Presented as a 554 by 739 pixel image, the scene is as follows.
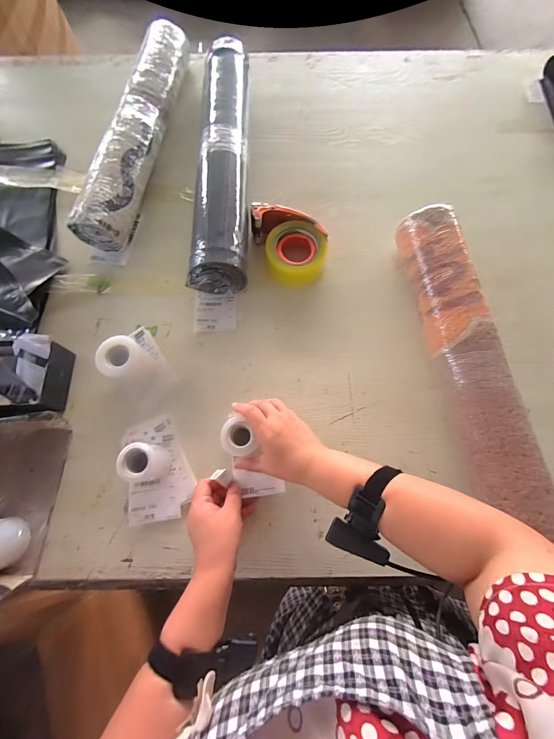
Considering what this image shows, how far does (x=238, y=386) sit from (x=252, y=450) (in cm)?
13.2

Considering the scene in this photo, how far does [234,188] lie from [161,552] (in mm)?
627

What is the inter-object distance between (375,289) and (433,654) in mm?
503

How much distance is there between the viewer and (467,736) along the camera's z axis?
0.526 feet

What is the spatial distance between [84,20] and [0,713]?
9.299 feet

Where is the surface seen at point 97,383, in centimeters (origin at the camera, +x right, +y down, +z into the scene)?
(-30.7, 2.4, 51.3)

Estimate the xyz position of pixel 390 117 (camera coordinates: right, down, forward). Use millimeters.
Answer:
(272, -604, 719)

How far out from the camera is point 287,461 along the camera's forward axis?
390 millimetres

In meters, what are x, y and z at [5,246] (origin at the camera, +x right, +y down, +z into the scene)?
(-0.505, -0.228, 0.557)

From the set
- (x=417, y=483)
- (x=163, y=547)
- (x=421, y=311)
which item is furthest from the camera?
(x=421, y=311)

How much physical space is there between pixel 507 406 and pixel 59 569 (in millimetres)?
675

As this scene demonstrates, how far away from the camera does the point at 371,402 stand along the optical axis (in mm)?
505

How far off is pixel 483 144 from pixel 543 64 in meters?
0.297

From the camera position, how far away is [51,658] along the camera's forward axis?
0.634 metres

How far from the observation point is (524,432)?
1.319ft

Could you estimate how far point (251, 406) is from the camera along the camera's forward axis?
427mm

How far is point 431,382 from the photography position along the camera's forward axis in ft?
1.595

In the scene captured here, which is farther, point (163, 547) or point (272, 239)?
point (272, 239)

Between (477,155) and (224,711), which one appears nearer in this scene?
(224,711)

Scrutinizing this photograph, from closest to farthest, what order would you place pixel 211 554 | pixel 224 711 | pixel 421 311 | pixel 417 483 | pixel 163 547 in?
pixel 224 711 → pixel 417 483 → pixel 211 554 → pixel 163 547 → pixel 421 311

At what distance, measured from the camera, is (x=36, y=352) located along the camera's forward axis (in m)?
0.471

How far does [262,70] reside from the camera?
2.447ft

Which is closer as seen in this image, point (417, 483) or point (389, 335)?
point (417, 483)
